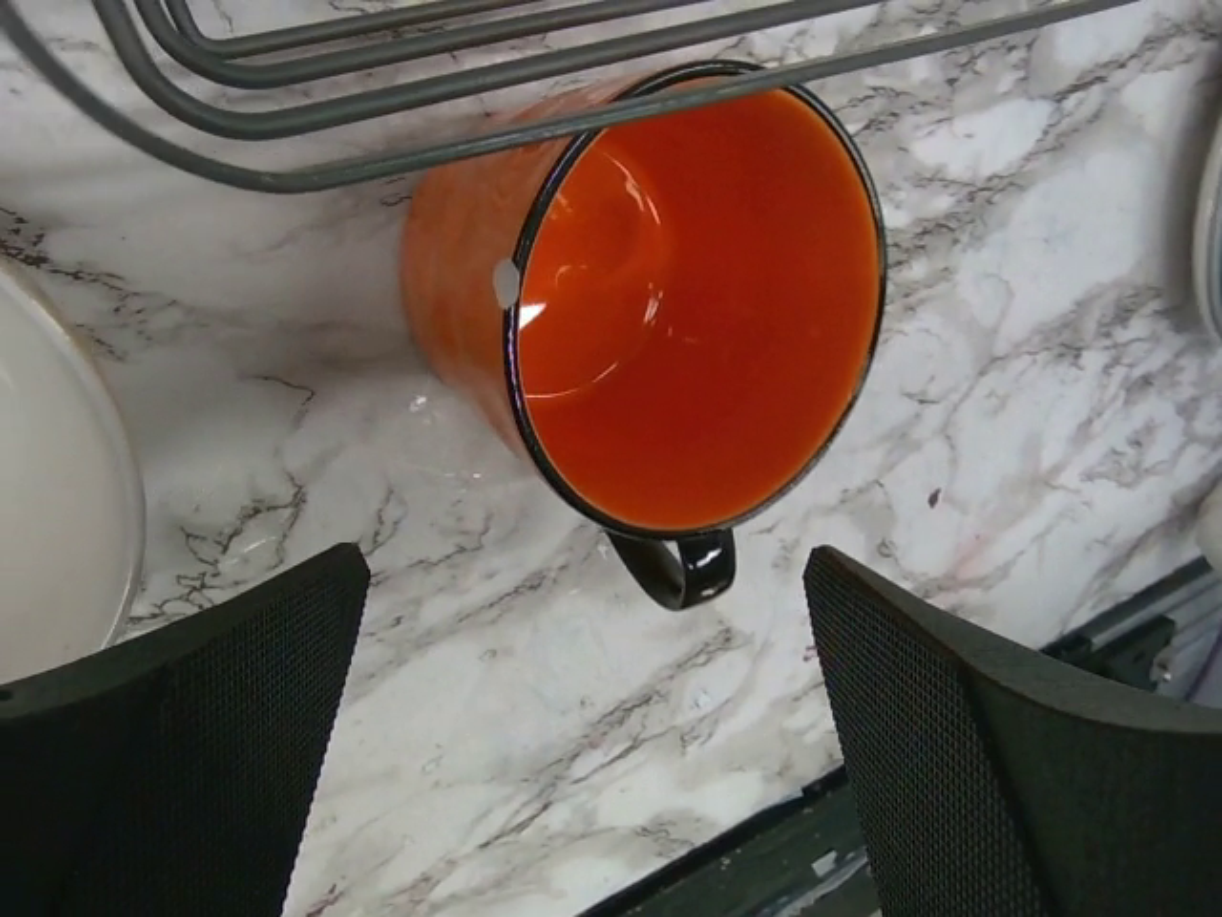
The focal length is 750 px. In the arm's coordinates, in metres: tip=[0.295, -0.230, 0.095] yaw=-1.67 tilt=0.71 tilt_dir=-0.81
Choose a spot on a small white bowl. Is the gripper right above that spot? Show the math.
Small white bowl: pixel (69, 476)
Spot straight below the gripper: (456, 447)
Offset right in the image ~ -0.085 m
Offset up in the image ~ 0.023 m (as if seen from straight overhead; perspective puts the point's pixel below the landing spot)
Image right, in the arm's axes = (cos(yaw), sin(yaw)) = (cos(-1.67), sin(-1.67)) = (-0.099, -0.995)
Image up, in the arm's axes = (-sin(yaw), cos(yaw)) = (0.995, -0.099)
Move = offset right * image right + offset up * image up = -0.085 * (-0.099, -0.995) + 0.023 * (0.995, -0.099) = (0.031, 0.082) m
Target = tip + move = (0.295, -0.230) + (0.031, 0.082) = (0.326, -0.148) m
Distance to move = sqrt(0.031**2 + 0.082**2) = 0.088 m
Lined up (within 0.02 m)? 0.088 >= 0.02, so no
